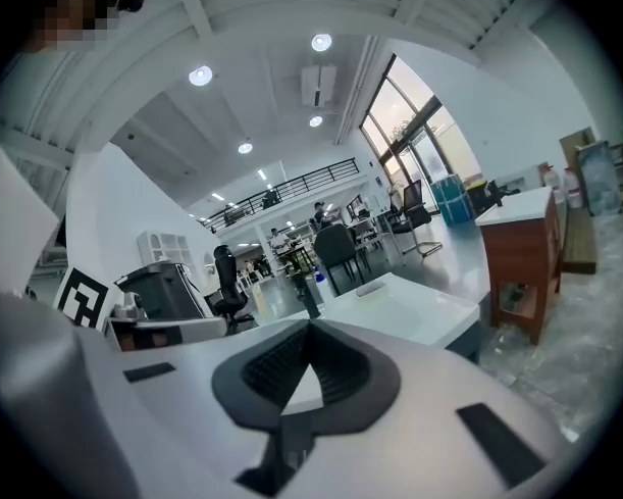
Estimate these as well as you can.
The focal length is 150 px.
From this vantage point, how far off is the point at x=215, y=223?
5670 millimeters
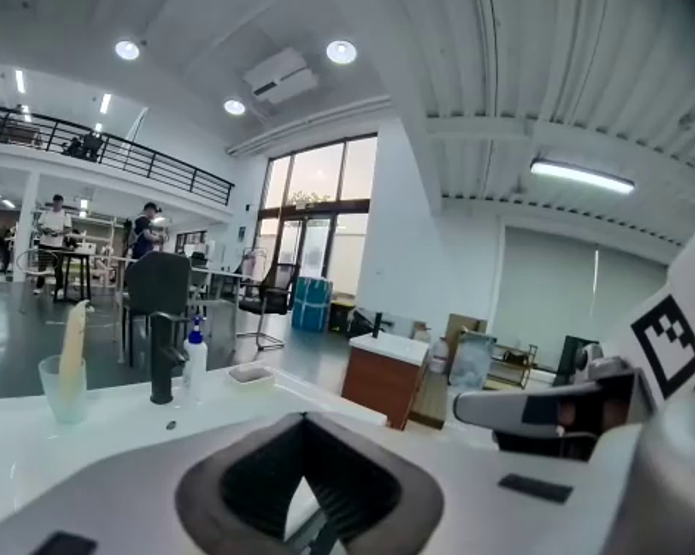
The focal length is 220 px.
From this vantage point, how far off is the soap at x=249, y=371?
484 millimeters
